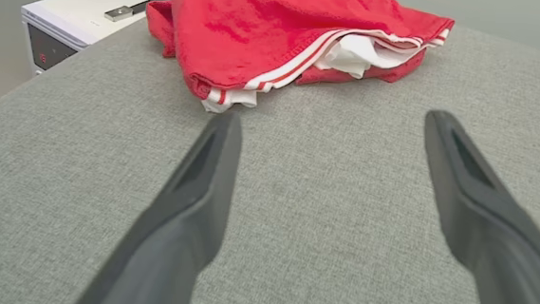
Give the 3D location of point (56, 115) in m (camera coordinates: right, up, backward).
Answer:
(-0.137, 0.024, -0.309)

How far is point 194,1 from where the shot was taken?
32.8 cm

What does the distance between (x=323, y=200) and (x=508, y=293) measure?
0.20 metres

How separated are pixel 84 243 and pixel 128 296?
0.19 m

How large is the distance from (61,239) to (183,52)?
12.2cm

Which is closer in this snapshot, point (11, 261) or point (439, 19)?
point (11, 261)

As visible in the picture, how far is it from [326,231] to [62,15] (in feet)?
2.29

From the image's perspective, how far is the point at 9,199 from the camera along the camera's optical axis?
0.26m

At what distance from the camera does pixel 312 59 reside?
1.101ft

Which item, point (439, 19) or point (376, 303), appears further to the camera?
point (439, 19)

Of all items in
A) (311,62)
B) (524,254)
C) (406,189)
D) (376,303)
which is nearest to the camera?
(524,254)

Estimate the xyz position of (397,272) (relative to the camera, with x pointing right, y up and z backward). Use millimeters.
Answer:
(64, -60, -236)

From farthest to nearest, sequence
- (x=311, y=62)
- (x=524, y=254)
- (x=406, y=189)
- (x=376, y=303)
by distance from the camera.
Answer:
(x=311, y=62) > (x=406, y=189) > (x=376, y=303) > (x=524, y=254)

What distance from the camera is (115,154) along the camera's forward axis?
284mm

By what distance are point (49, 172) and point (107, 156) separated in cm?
3.1

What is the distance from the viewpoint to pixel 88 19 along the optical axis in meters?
0.78

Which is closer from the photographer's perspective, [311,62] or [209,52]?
[209,52]

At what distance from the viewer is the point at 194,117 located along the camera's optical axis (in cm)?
31.1

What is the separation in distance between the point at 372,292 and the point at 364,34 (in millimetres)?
189

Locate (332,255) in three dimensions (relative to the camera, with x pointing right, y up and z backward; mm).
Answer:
(32, -52, -241)

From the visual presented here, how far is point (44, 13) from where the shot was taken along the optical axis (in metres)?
0.78

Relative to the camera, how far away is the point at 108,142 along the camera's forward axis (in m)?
0.29

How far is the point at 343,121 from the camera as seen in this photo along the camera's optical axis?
315 millimetres
